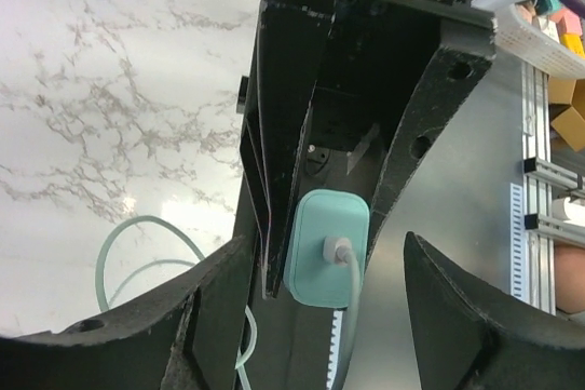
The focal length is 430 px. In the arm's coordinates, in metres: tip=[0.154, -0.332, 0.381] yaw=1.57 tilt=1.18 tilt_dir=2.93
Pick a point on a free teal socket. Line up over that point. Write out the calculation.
Free teal socket: pixel (317, 282)
Going straight down, the gripper lands at: (316, 244)
Offset right in the picture ≈ 0.001 m
Offset up in the picture ≈ -0.014 m
Picture right, in the arm's axes = (cos(yaw), sin(yaw)) = (cos(1.57), sin(1.57)) = (0.001, 1.000)
Picture up, in the arm's axes = (-sin(yaw), cos(yaw)) = (-1.000, 0.001)
Move = offset right × picture right + offset up × picture up = 0.001 × (0.001, 1.000) + (-0.014) × (-1.000, 0.001) = (0.014, 0.001) m
New position = tip + move = (0.154, -0.332) + (0.014, 0.001) = (0.168, -0.331) m
Distance to move = √(0.014² + 0.001²) = 0.014 m
Lined up before moving (within 0.02 m)? 0.014 < 0.02, so yes
